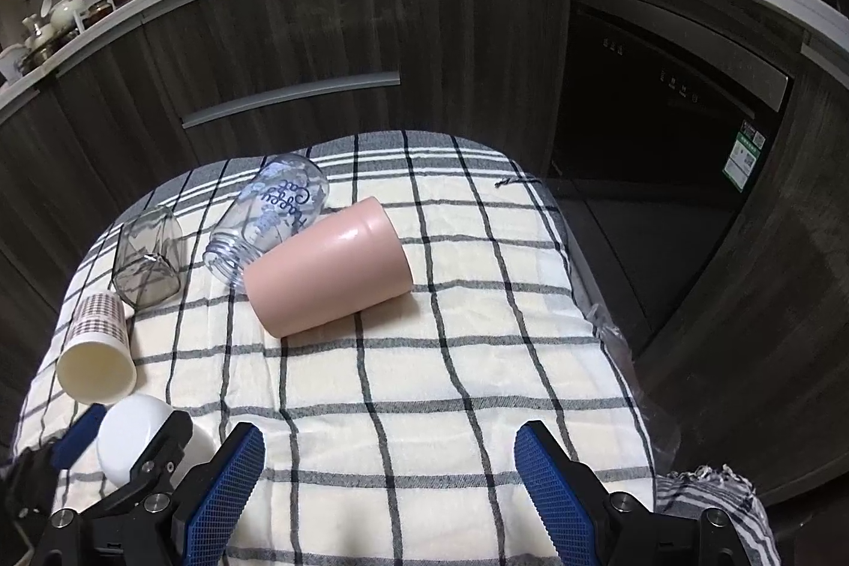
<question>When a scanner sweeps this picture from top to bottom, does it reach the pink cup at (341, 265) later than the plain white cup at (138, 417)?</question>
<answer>No</answer>
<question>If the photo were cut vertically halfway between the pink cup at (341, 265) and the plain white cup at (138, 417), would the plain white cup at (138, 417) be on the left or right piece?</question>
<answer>Left</answer>
